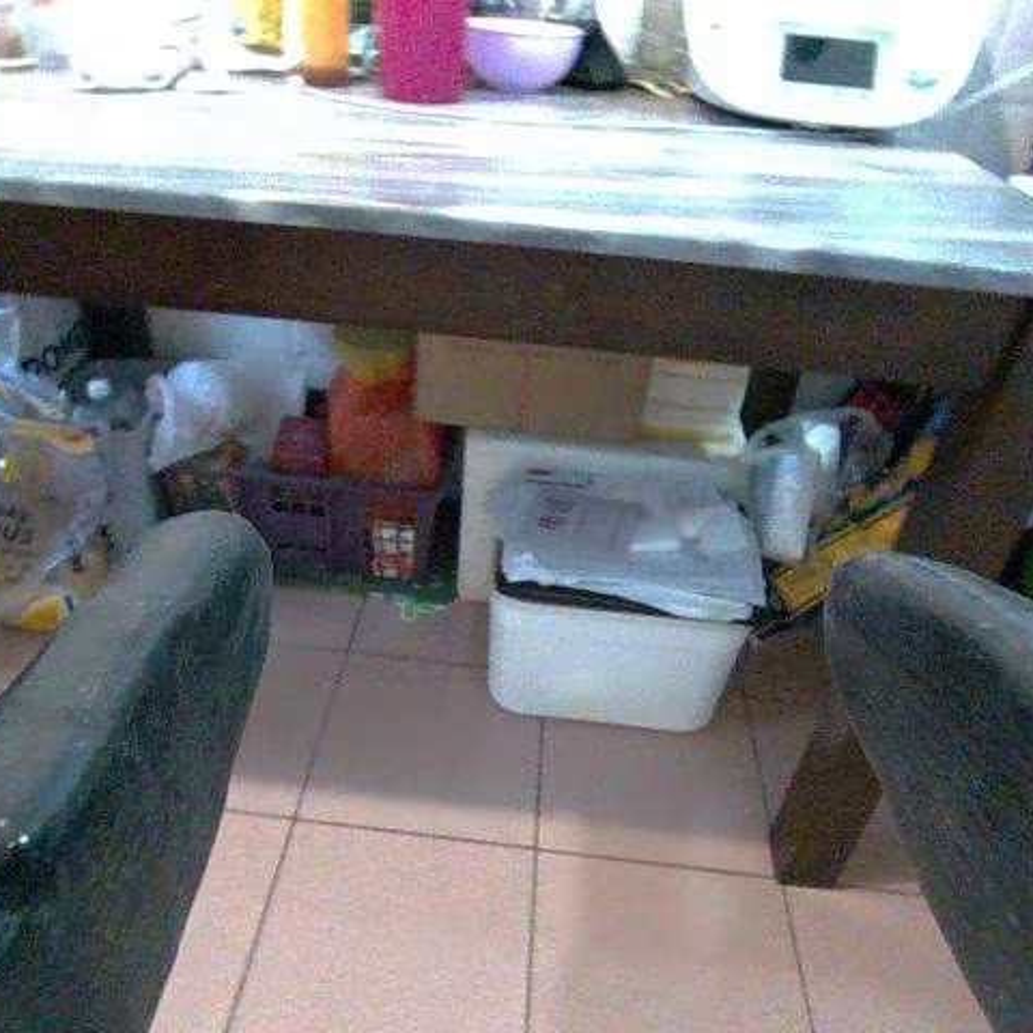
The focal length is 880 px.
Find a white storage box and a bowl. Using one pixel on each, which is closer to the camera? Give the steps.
White storage box: pixel (564, 661), depth ~ 106.9 cm
Bowl: pixel (517, 54), depth ~ 92.2 cm
Comparison: 92.2 < 106.9
Answer: bowl
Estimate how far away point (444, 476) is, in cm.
125.3
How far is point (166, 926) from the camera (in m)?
0.07
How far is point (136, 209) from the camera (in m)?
0.56
